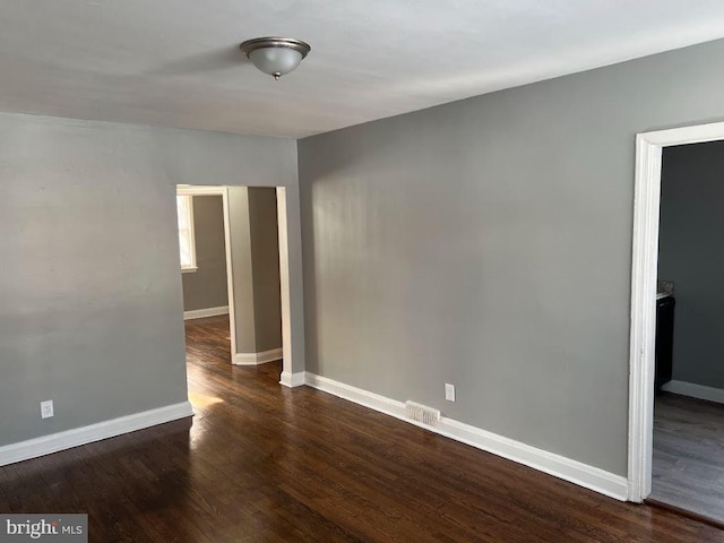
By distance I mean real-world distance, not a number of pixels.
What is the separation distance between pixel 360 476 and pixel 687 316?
3.16 metres

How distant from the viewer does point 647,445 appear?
286 centimetres

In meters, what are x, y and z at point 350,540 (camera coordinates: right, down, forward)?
(-0.06, 1.37, 2.65)

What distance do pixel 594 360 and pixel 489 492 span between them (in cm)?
99

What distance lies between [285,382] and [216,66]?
11.0 ft

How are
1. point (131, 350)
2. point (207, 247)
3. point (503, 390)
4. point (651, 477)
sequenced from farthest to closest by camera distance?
point (207, 247) > point (131, 350) > point (503, 390) > point (651, 477)

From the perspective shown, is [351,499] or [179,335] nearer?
[351,499]

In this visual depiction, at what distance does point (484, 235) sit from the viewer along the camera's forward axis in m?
3.50

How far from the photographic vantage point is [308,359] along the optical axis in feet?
17.0

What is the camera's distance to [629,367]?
2863mm

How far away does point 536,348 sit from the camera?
3.29 meters

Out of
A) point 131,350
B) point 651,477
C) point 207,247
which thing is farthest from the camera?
point 207,247

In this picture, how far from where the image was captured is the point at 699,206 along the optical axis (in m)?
4.34

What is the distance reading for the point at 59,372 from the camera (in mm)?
3812

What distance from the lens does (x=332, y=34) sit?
218 centimetres

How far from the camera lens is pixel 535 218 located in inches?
127

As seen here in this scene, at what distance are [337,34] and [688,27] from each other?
1516 millimetres

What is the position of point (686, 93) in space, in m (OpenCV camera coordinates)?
(1.59, -0.87, 2.55)

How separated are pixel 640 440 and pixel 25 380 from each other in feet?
13.1

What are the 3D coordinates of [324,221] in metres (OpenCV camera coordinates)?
(-0.35, -0.47, 4.82)

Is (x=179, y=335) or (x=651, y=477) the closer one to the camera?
(x=651, y=477)

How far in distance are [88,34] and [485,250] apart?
2521 mm

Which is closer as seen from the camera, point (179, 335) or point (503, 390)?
point (503, 390)
